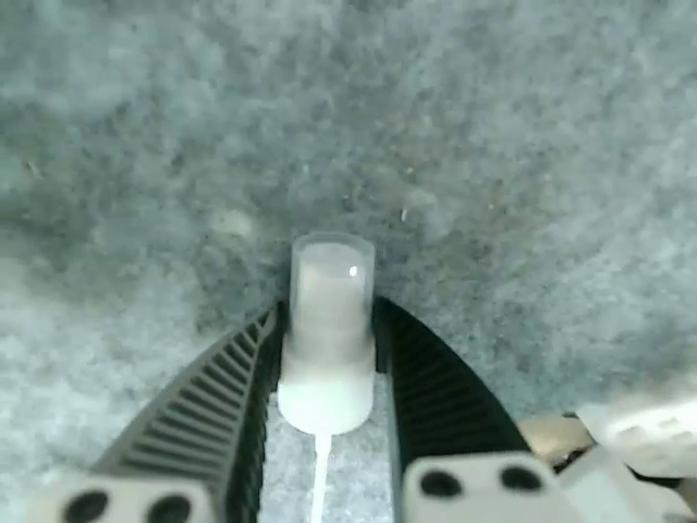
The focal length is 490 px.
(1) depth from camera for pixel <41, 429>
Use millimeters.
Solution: 134 mm
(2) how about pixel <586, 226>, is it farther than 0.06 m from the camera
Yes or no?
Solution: yes
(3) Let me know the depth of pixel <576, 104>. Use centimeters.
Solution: 10 cm
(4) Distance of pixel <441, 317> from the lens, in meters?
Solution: 0.13 m
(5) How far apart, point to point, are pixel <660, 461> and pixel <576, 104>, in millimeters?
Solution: 106 mm
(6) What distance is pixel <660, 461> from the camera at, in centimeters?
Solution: 14 cm
